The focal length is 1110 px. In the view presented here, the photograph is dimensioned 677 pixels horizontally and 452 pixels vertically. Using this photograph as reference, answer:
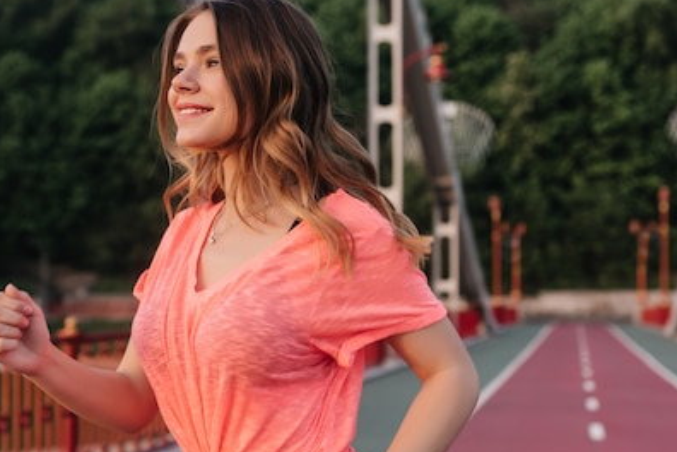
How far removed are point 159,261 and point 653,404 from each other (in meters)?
12.5

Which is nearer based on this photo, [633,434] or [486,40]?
[633,434]

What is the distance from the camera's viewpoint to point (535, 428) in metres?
10.8

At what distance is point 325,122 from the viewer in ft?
5.34

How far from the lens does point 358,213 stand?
1518 mm

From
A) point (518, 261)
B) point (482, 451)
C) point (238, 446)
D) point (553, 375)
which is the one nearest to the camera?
point (238, 446)

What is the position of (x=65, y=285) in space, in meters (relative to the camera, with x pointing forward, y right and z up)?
(67.44, -16.76, -3.62)

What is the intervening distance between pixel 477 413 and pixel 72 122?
6089 cm

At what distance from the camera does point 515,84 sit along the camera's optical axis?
76.3m

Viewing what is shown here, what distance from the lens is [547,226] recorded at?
72.1 meters

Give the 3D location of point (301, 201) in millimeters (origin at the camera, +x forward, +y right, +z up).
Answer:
(1536, -51, 34)

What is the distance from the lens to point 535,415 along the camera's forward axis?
11993mm

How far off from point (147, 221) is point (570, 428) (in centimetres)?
5761

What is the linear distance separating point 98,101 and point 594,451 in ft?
209

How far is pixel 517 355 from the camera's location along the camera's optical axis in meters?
24.7

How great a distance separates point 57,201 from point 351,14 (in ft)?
76.2

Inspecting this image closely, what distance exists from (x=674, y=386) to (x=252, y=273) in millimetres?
15796

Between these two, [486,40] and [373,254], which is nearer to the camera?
[373,254]

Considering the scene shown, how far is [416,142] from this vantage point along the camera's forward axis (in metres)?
33.6

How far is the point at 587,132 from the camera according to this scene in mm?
75799

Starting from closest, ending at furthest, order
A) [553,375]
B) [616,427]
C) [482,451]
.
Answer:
1. [482,451]
2. [616,427]
3. [553,375]

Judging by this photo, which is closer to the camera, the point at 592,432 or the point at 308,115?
the point at 308,115

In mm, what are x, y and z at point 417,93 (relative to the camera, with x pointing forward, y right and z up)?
(30267, 2147, 3588)
